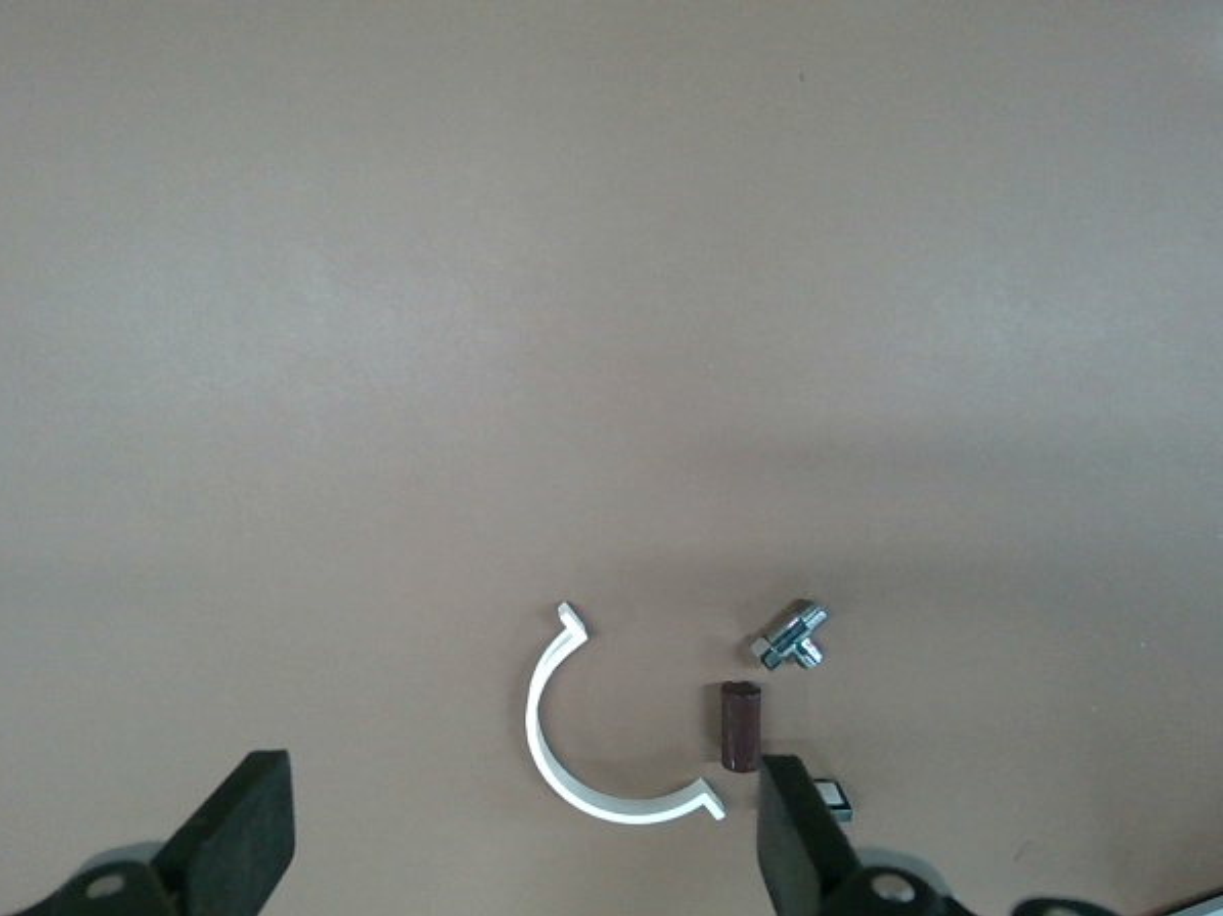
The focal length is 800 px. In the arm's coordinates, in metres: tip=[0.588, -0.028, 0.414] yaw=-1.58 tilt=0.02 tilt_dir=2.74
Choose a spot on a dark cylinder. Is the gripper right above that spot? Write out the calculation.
Dark cylinder: pixel (739, 696)
Spot straight below the gripper: (565, 524)
Error right in the picture: about 0.124 m
Error up in the picture: about -0.127 m
Picture right, in the arm's axes = (cos(yaw), sin(yaw)) = (cos(-1.58), sin(-1.58)) = (-0.009, -1.000)
Picture up, in the arm's axes = (-sin(yaw), cos(yaw)) = (1.000, -0.009)
Move = error right * picture right + error up * picture up = 0.124 * (-0.009, -1.000) + (-0.127) * (1.000, -0.009) = (-0.128, -0.123) m
Goal = tip + move = (0.588, -0.028) + (-0.128, -0.123) = (0.460, -0.151) m
Distance to move = sqrt((-0.128)^2 + (-0.123)^2) = 0.178 m
Lined up (within 0.02 m)? 0.178 >= 0.02, so no
